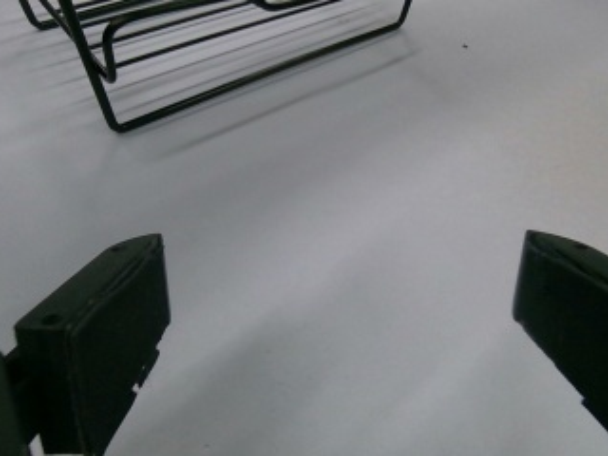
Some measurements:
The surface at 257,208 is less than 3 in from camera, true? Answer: No.
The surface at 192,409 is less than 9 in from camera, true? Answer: Yes.
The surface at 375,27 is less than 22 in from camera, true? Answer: Yes.
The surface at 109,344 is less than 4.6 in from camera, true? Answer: Yes.
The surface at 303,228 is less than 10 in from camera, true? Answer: Yes.
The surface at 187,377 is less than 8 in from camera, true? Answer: Yes.
